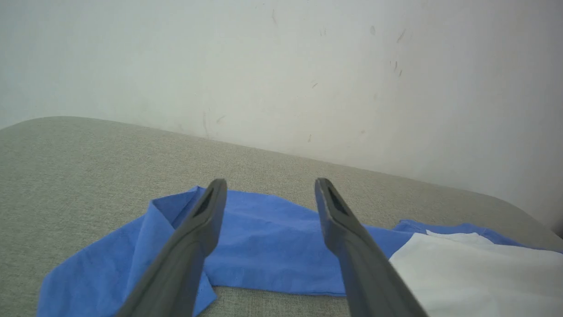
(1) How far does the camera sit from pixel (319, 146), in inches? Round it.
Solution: It's 23 in away.
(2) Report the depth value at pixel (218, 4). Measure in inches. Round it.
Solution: About 17 in.
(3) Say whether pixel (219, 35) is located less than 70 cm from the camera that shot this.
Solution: yes
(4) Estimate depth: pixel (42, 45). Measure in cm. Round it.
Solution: Around 44 cm.
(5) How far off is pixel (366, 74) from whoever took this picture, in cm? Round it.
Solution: About 50 cm.
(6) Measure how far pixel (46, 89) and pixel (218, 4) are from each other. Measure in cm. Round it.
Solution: They're about 44 cm apart.
